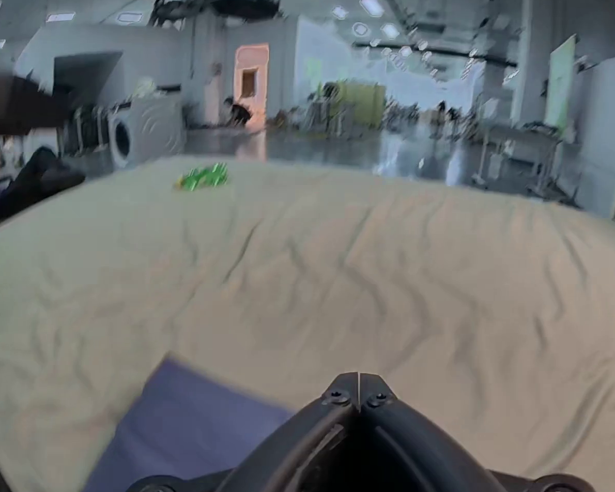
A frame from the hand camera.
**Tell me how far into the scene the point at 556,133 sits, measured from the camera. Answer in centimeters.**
approximately 241.5 centimeters

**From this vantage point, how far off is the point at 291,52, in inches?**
approximately 238.9 inches

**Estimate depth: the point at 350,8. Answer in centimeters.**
approximately 571.4 centimeters

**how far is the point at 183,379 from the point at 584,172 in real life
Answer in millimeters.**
approximately 3787 millimeters

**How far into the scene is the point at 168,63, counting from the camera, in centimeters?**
approximately 599.2 centimeters

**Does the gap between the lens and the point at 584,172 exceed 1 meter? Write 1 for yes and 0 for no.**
1

